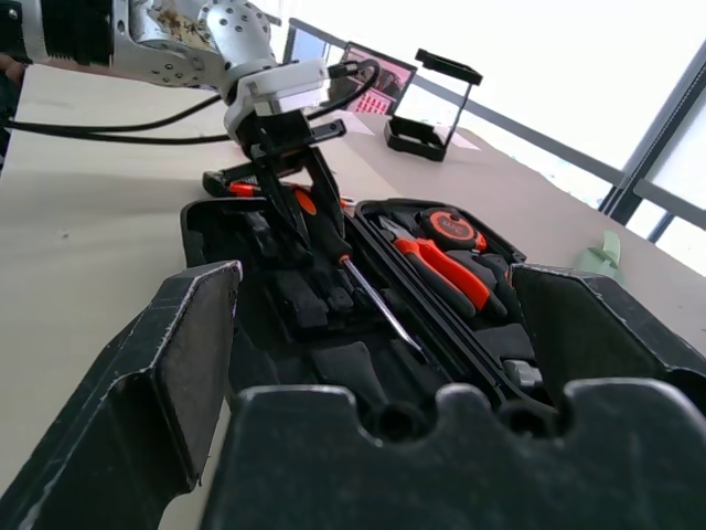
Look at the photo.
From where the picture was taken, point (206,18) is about 304 mm away.
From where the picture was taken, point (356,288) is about 299 mm away.
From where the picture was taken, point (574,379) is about 77 mm away.
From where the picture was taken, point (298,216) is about 330 mm away.
